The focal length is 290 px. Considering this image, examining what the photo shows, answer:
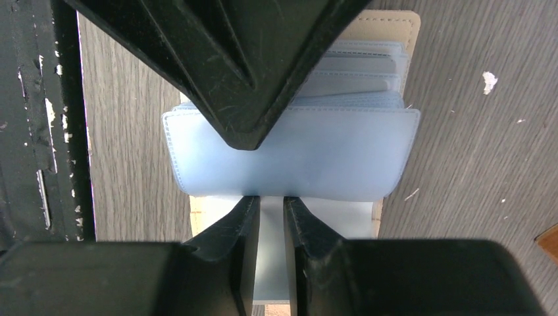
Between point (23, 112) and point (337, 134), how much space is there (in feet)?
0.51

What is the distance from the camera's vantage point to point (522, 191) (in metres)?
0.15

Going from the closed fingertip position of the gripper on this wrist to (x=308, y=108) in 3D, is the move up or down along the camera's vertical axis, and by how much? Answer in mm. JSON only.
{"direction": "up", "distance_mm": 39}

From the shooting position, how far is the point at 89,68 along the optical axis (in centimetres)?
13.3

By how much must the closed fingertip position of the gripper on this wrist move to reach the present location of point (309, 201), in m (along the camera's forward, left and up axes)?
(-0.005, -0.020, -0.002)

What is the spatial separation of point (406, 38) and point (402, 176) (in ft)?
0.22

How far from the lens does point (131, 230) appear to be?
16.7 centimetres

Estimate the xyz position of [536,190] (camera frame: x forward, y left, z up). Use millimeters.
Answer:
(151, -140, -16)

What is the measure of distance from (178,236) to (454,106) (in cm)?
16.3

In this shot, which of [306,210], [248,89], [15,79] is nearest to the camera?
[248,89]

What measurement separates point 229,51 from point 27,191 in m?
0.16

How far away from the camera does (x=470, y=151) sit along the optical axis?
5.68 inches

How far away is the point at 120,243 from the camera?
0.111 feet

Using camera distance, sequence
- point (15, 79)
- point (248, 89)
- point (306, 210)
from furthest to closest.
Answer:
point (15, 79) → point (306, 210) → point (248, 89)

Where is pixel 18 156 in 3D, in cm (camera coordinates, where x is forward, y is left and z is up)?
(15.0, 13.7, 0.3)

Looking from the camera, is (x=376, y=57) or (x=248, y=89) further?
(x=376, y=57)

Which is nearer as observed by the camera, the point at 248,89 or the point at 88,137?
the point at 248,89

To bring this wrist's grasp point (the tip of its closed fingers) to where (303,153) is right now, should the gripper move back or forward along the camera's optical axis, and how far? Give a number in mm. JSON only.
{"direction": "back", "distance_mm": 26}

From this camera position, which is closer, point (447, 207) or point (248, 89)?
point (248, 89)

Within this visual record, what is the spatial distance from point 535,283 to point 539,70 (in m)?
0.13

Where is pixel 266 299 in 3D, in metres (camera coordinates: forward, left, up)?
(0.143, 0.005, -0.069)

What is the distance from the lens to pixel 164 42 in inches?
2.91

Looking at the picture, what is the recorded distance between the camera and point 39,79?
0.14 metres

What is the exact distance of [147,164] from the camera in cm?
15.1

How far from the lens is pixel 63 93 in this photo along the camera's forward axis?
0.453 ft

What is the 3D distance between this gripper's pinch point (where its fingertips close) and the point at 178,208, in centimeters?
5.4
